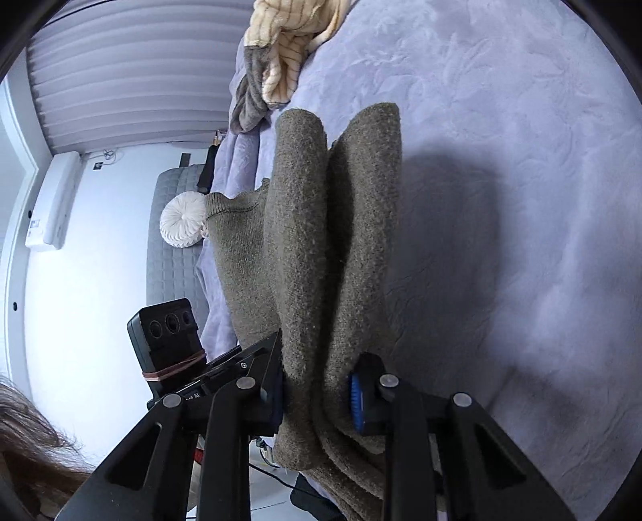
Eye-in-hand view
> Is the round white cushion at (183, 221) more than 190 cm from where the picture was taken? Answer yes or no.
No
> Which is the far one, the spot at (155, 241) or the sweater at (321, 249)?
The spot at (155, 241)
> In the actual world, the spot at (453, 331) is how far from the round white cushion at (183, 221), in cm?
Approx. 154.3 cm
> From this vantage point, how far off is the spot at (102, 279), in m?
Approx. 1.352 m
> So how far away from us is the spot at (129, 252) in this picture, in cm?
Approx. 148.8 cm
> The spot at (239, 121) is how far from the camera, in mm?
Approx. 532 mm
